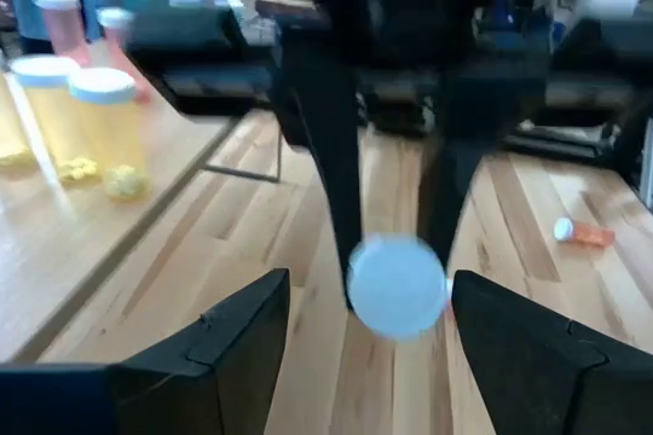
How far left/right, up/down and in/out from the fingertips is the bottle near (103,88) (mm)? A rough figure will do.
Using the gripper's own axes, the move from the fingertips to the bottle near (103,88) is 118 millimetres to the left, 52 millimetres up and 86 millimetres forward.
The smooth white cap near (44,70) on the left side of the tool? Return a boolean.
true
how far do the fingers have to go forward to get to the smooth white cap near (44,70)
Use mm. A rough figure will do.
The smooth white cap near (44,70) lies ahead of the gripper tips, along the gripper axis, by 98 millimetres.
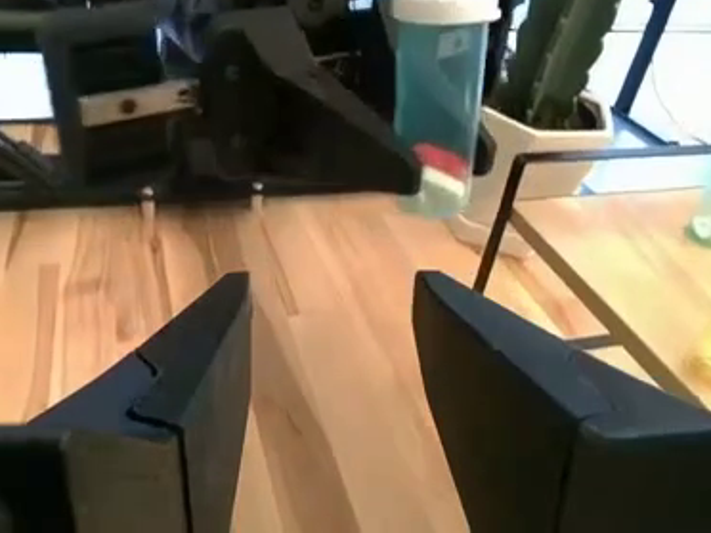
How far left/right, up/down and in/out from the fingertips is the pale bluish bottle near (444,8) (mm)? A rough figure will do.
Using the gripper's own axes, the move from the fingertips to the pale bluish bottle near (444,8) is 29 millimetres to the right, 44 millimetres up and 64 millimetres forward.
The white pot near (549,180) on the left side of the tool? Return a boolean.
false
how far do the fingers have to go forward to get to the white pot
Use mm. A rough figure will do.
The white pot lies ahead of the gripper tips, along the gripper axis, by 281 millimetres.
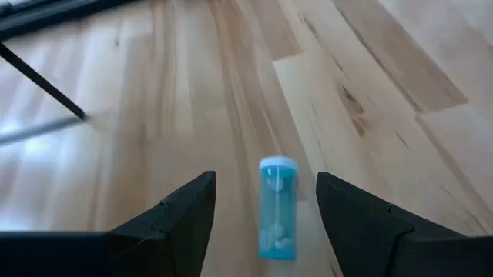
The pale blue medicine bottle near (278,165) on the left side of the tool? Return a boolean.
false
how far do the fingers have to go forward to get to the pale blue medicine bottle
Use mm. A rough figure will do.
The pale blue medicine bottle lies ahead of the gripper tips, along the gripper axis, by 55 millimetres.
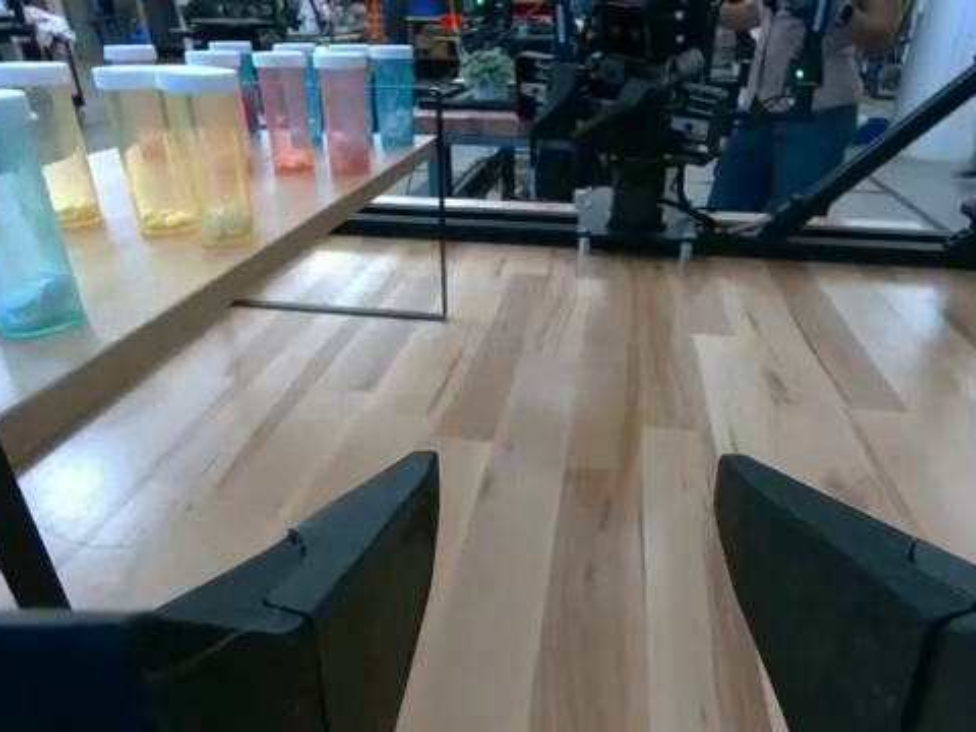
The white cap near (5,72) on the left side of the tool? Return a boolean.
true
how far do the fingers have to go forward to get to the white cap near (5,72)
Use mm. A rough figure will do.
The white cap near (5,72) lies ahead of the gripper tips, along the gripper axis, by 169 millimetres.
